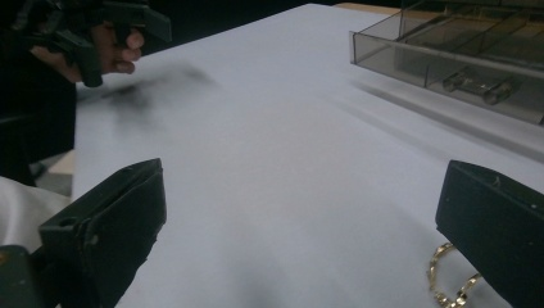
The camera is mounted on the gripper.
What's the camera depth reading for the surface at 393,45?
About 21.2 centimeters
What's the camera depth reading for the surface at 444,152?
About 19.8 centimeters
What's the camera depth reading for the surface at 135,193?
About 7.1 centimeters
